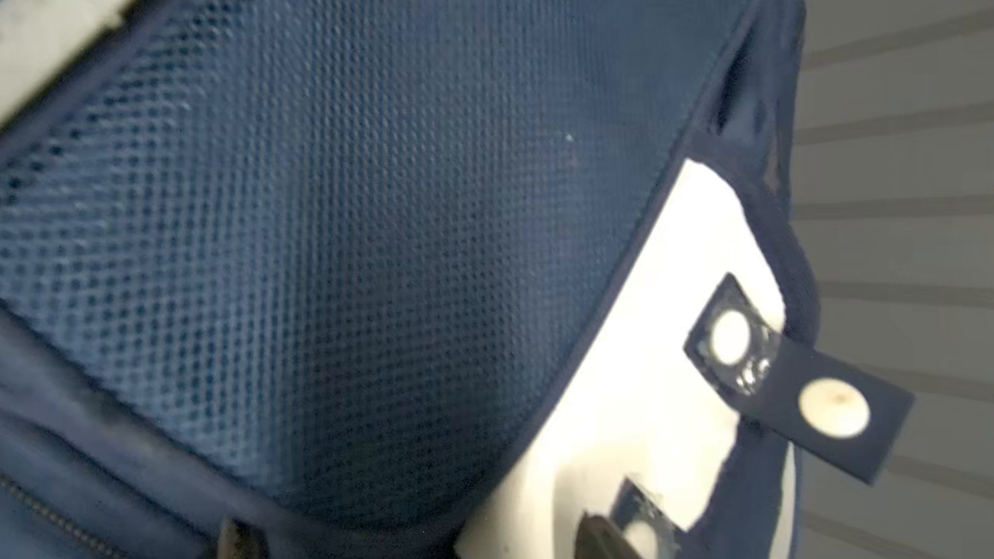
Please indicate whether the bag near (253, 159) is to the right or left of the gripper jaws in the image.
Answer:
left
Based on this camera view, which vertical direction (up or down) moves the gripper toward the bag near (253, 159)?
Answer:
up
